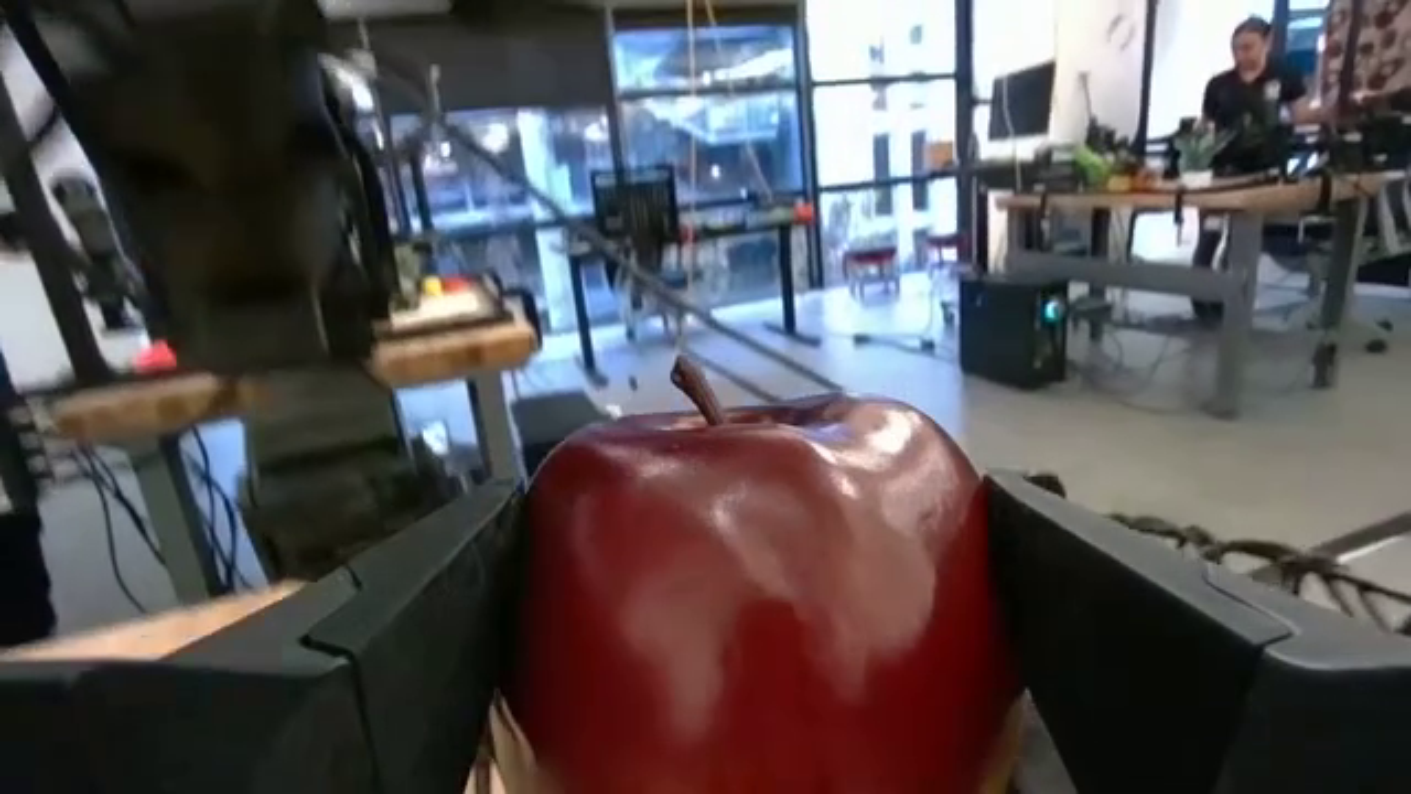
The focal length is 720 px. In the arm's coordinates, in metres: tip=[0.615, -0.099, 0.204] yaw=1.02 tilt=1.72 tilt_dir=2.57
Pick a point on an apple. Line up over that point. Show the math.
Apple: pixel (761, 651)
Spot straight below the gripper: (770, 513)
Gap right in the image ≈ -0.004 m
Gap up in the image ≈ -0.033 m
Image right, in the arm's axes = (cos(yaw), sin(yaw)) = (cos(1.02), sin(1.02)) = (0.523, 0.852)
Image up, in the arm's axes = (-sin(yaw), cos(yaw)) = (-0.852, 0.523)
Move = gap right × image right + gap up × image up = -0.004 × (0.523, 0.852) + (-0.033) × (-0.852, 0.523) = (0.026, -0.021) m
New position = tip + move = (0.615, -0.099) + (0.026, -0.021) = (0.641, -0.120) m
Length of the move = √(0.026² + (-0.021)²) = 0.033 m
Lined up before moving (within 0.02 m)? 0.033 ≥ 0.02, so no
